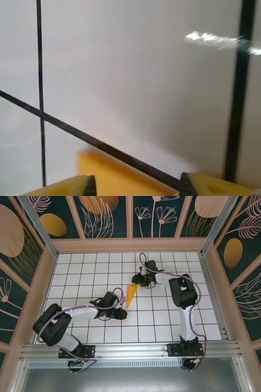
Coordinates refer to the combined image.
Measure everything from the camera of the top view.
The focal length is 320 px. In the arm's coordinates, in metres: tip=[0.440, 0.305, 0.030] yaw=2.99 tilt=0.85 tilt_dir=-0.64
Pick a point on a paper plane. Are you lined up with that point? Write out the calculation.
Paper plane: pixel (116, 170)
Going straight down, the gripper lands at: (168, 176)
Offset right in the picture ≈ -0.024 m
Offset up in the picture ≈ -0.005 m
Picture right, in the arm's axes = (cos(yaw), sin(yaw)) = (cos(2.99), sin(2.99)) = (-0.989, 0.151)
Picture up, in the arm's axes = (-sin(yaw), cos(yaw)) = (-0.151, -0.989)
Move = offset right × picture right + offset up × picture up = -0.024 × (-0.989, 0.151) + (-0.005) × (-0.151, -0.989) = (0.024, 0.001) m
Target = tip + move = (0.440, 0.305) + (0.024, 0.001) = (0.464, 0.306) m
Length of the move = √(0.024² + 0.001²) = 0.024 m
Lined up (within 0.02 m)? 0.024 ≥ 0.02, so no
